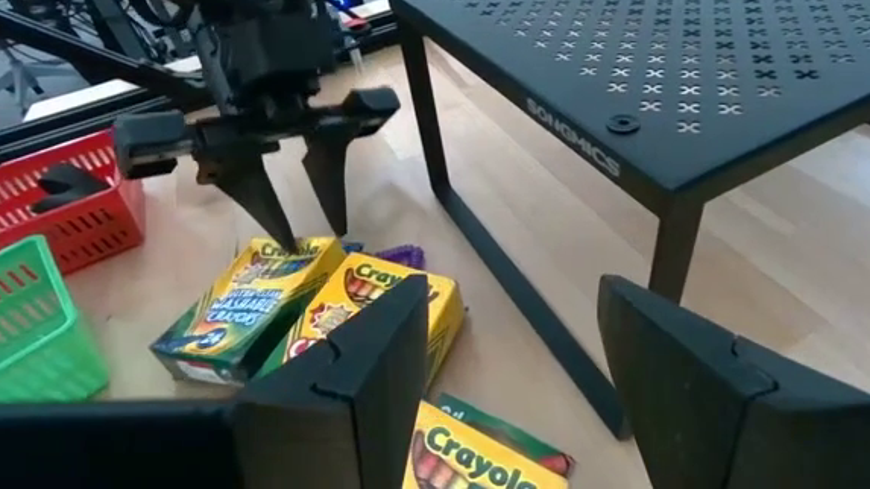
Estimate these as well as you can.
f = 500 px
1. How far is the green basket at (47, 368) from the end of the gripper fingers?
Approximately 28.2 cm
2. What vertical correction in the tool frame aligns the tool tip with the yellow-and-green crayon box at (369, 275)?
7.3 cm down
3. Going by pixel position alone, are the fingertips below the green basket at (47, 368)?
No
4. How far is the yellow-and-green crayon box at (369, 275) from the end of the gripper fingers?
Approximately 17.8 cm
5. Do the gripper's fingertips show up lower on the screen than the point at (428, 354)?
No
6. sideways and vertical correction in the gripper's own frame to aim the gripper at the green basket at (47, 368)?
23.3 cm left, then 11.1 cm down
